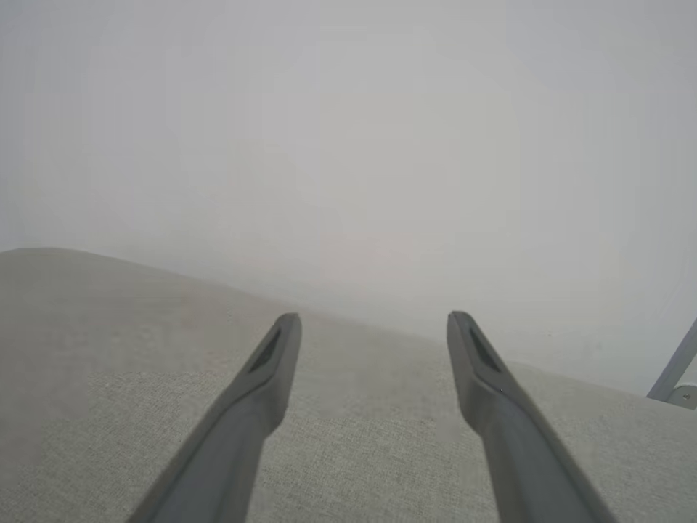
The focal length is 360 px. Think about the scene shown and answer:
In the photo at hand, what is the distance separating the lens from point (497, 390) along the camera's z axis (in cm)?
7.4

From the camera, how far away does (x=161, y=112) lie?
1.757 feet

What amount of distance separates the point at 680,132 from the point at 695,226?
0.350 feet

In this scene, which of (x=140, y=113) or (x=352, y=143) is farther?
(x=140, y=113)

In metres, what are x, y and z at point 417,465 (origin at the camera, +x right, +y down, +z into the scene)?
(0.047, 0.139, 0.241)

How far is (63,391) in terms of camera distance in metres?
0.279

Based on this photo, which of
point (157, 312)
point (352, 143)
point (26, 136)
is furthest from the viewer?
point (26, 136)

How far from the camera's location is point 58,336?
0.338m

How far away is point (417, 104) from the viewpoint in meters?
0.417

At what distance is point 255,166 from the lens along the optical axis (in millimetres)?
520

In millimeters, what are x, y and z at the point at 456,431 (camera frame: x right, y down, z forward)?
(83, 130, 270)

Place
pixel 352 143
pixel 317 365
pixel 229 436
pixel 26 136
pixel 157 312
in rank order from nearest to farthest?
pixel 229 436 < pixel 317 365 < pixel 157 312 < pixel 352 143 < pixel 26 136

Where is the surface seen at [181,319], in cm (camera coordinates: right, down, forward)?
(-17.0, 6.0, 37.5)

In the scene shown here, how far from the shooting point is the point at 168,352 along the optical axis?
0.328m

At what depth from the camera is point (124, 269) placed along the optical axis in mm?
475

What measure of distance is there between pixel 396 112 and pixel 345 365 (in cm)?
29.8

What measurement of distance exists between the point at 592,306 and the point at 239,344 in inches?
16.76

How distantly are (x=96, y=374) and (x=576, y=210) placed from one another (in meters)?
0.506

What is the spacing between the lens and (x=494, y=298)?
1.574ft

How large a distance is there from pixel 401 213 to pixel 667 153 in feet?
0.973

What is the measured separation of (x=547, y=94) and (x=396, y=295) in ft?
1.024

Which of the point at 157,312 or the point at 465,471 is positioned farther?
the point at 157,312
